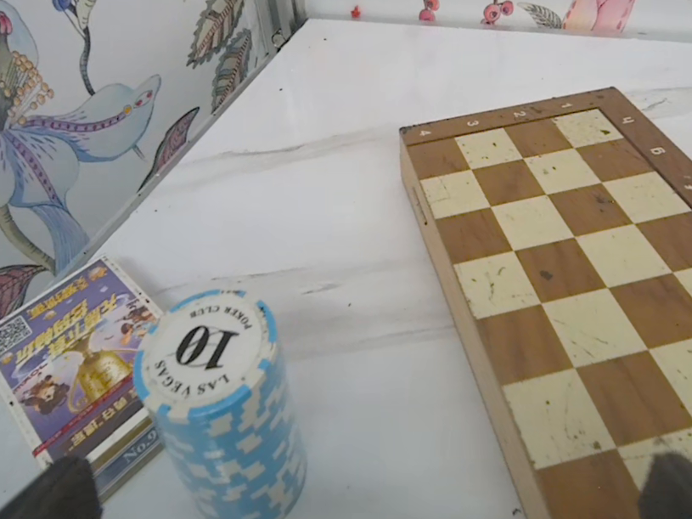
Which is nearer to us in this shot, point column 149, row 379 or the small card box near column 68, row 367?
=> Point column 149, row 379.
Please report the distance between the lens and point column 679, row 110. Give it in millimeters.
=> Approx. 318 millimetres.
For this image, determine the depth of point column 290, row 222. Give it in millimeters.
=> Approx. 292 millimetres.
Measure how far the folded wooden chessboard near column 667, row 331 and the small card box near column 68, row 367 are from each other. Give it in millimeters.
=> Approx. 214 millimetres.
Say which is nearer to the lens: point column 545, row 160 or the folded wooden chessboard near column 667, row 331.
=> The folded wooden chessboard near column 667, row 331.
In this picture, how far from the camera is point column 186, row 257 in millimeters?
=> Approx. 288 millimetres.
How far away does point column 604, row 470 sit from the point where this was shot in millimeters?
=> Approx. 165 millimetres.
